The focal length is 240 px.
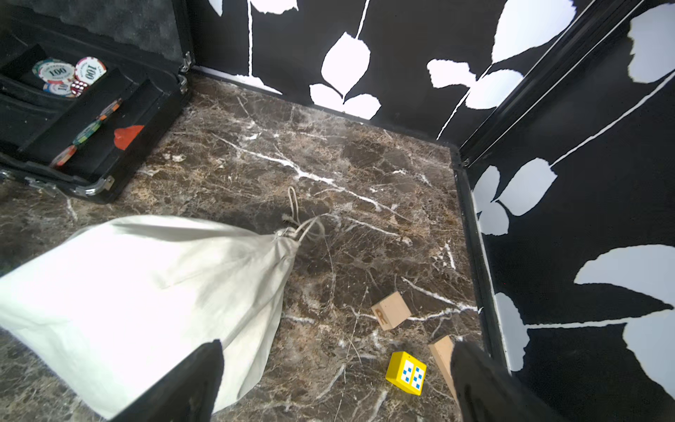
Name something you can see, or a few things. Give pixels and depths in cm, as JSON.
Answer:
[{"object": "yellow cube", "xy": [406, 373], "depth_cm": 24.9}]

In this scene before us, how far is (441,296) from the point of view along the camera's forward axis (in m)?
0.33

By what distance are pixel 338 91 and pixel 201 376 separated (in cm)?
46.6

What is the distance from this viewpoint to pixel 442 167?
45.3 centimetres

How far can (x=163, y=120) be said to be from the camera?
328 millimetres

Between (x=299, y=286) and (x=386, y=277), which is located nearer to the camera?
(x=299, y=286)

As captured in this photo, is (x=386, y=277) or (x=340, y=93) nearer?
(x=386, y=277)

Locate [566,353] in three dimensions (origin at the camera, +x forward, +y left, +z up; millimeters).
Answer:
(295, -290, -158)

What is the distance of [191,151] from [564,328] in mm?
548

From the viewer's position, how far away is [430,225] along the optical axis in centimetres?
38.3

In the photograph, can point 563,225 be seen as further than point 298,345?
Yes

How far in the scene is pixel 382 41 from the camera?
1.236 feet

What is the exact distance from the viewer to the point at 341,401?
9.83 inches

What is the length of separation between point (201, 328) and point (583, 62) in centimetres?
56.0

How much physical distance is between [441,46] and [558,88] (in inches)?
7.57

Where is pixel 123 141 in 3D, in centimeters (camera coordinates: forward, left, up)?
(30.2, 27.0, 9.1)

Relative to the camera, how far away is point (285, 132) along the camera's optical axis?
0.40 m

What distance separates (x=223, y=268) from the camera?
16.9 centimetres
